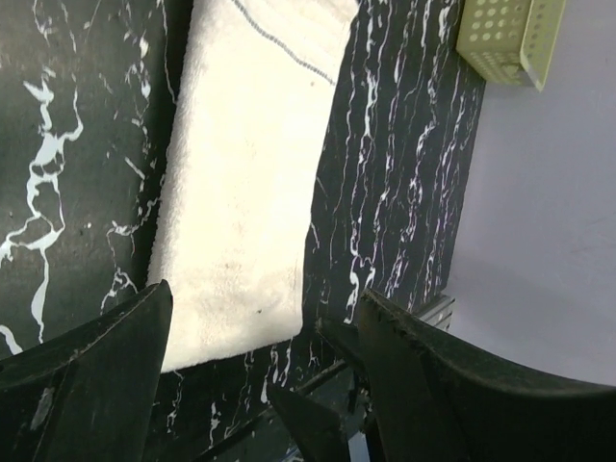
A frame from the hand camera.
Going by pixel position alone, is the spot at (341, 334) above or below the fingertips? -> The spot at (341, 334) appears below the fingertips in the image.
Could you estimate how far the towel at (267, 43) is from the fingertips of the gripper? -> Distance is 0.186 m.
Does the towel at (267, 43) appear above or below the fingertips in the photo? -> In the photo, the towel at (267, 43) is above the fingertips.
